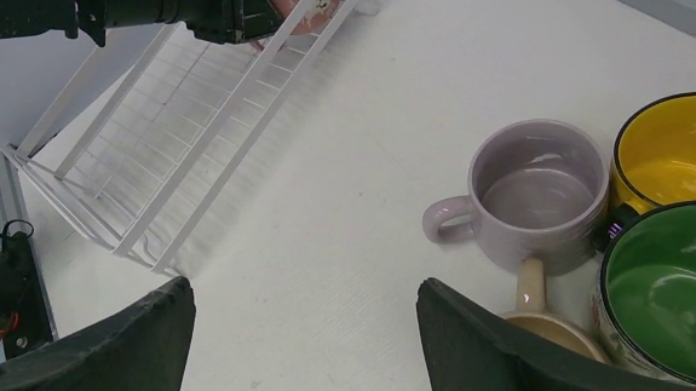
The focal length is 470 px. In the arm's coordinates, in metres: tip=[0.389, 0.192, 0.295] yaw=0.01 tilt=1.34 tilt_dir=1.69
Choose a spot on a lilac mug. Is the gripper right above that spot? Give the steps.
Lilac mug: at (536, 185)
Spot straight below the gripper: (445, 386)
Offset right in the image ~ 0.097 m
Offset up in the image ~ 0.161 m
Image right, in the arm's axes = (cos(yaw), sin(yaw)) = (cos(0.01), sin(0.01)) = (1.000, 0.010)
Image up, in the arm's axes = (-sin(yaw), cos(yaw)) = (-0.010, 1.000)
Move = offset right * image right + offset up * image up = 0.097 * (1.000, 0.010) + 0.161 * (-0.010, 1.000) = (0.095, 0.162) m
Target = tip + move = (0.389, 0.192) + (0.095, 0.162) = (0.484, 0.354) m
Length of the move = sqrt(0.095**2 + 0.162**2) = 0.188 m
Lined up (within 0.02 m)? 0.188 >= 0.02, so no
